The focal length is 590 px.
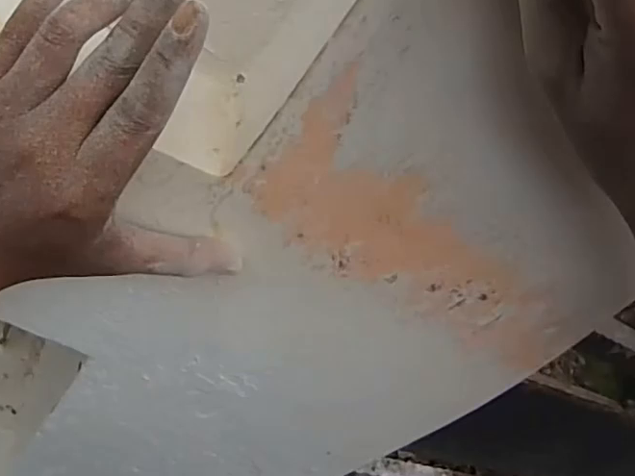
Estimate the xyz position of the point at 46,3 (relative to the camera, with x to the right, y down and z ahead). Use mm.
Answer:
(-89, -79, 173)

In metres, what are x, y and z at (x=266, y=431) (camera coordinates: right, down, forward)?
(-0.030, 0.133, 0.391)

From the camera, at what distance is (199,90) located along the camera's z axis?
25.2 centimetres

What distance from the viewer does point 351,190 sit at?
234mm

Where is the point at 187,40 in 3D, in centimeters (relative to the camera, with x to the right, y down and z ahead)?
(-3.7, -5.7, 16.2)

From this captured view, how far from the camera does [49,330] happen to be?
0.309 m

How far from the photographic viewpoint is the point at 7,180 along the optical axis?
0.593 ft

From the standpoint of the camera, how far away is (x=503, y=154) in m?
0.220

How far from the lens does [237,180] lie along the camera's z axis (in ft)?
0.754

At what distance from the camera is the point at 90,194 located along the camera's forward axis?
18.3 centimetres

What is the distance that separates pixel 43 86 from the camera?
6.82 inches

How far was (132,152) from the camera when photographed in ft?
0.590
